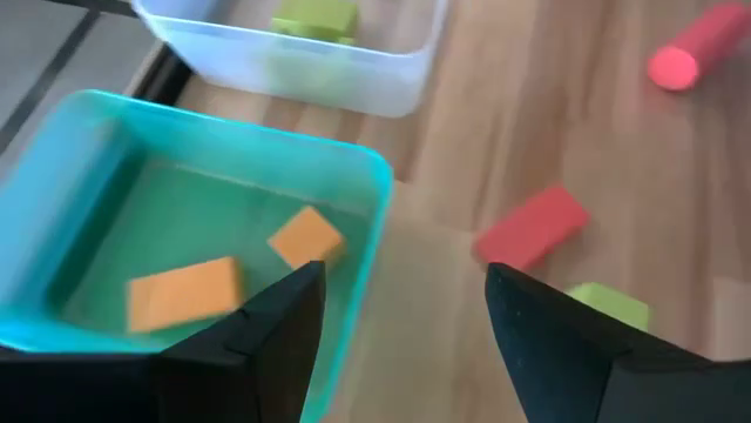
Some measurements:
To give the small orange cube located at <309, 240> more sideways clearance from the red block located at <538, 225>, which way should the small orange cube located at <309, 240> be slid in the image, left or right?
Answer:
left
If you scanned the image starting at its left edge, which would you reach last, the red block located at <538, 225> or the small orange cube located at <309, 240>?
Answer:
the red block
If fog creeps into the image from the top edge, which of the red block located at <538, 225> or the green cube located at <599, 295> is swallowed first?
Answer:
the red block
